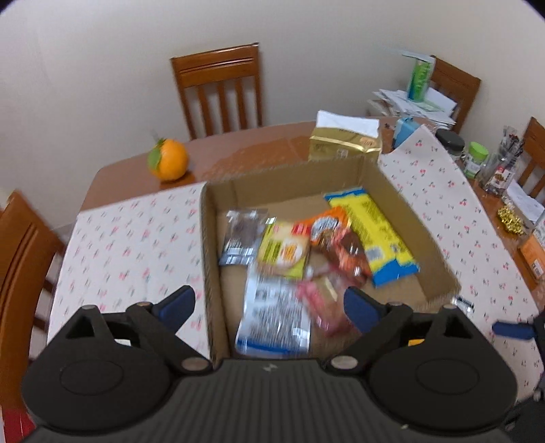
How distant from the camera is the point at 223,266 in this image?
311 millimetres

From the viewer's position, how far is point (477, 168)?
16.01 inches

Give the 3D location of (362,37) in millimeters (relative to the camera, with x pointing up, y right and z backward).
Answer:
(956, 464, -933)

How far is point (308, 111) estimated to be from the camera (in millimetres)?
1226

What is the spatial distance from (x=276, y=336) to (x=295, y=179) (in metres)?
0.23

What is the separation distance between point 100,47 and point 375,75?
1.38 meters

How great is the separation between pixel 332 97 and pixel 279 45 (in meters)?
0.40

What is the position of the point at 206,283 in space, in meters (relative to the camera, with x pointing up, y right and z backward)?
(-0.053, -0.060, -0.236)

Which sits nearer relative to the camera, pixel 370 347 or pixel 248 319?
pixel 370 347

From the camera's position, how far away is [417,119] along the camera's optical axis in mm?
622

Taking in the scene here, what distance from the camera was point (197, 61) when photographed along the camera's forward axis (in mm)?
869

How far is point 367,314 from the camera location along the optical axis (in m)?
0.11

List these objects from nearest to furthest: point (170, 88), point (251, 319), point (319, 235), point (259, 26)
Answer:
point (251, 319), point (319, 235), point (259, 26), point (170, 88)

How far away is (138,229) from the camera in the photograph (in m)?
0.39

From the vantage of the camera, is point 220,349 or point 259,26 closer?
point 220,349

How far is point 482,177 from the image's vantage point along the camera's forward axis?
41.0cm

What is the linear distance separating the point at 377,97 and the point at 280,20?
0.68 m

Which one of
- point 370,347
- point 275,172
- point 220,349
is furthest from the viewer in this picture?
point 275,172

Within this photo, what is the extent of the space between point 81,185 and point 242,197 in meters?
1.38

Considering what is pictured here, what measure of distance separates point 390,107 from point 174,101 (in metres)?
1.03

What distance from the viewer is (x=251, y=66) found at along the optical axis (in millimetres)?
938

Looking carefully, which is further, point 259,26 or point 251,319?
point 259,26

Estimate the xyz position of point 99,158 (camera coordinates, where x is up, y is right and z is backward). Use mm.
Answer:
(385, -924, -1116)
